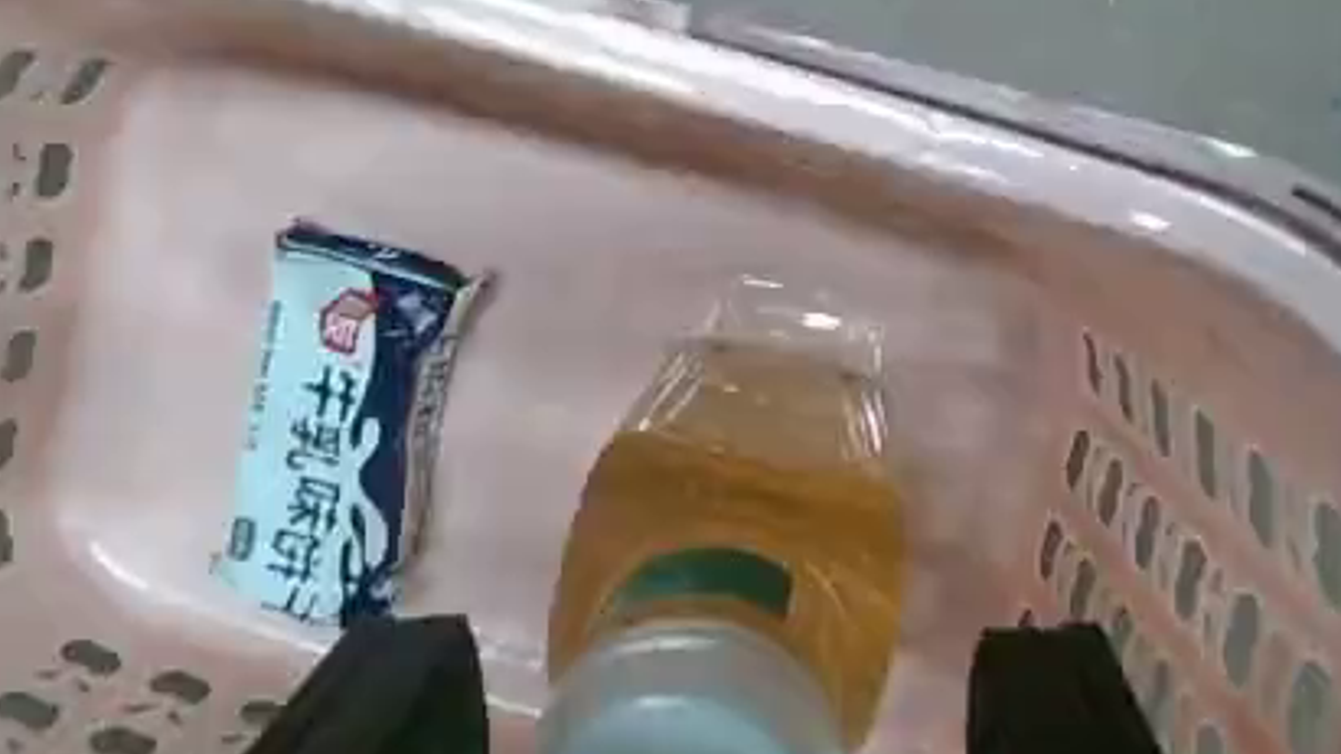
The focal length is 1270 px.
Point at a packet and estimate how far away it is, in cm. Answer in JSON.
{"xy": [344, 432], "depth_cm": 28.5}
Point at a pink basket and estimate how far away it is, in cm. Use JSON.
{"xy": [1238, 445], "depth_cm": 19.8}
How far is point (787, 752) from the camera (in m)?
0.148
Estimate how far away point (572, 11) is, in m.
0.139
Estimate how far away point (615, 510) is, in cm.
20.5
